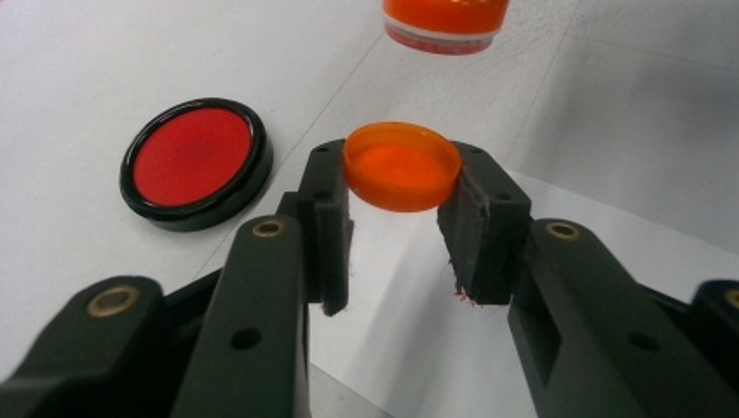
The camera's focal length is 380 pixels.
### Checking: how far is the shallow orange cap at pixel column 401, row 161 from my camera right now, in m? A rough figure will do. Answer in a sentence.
The camera is separated from the shallow orange cap at pixel column 401, row 161 by 0.08 metres.

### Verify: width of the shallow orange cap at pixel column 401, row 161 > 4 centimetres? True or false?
false

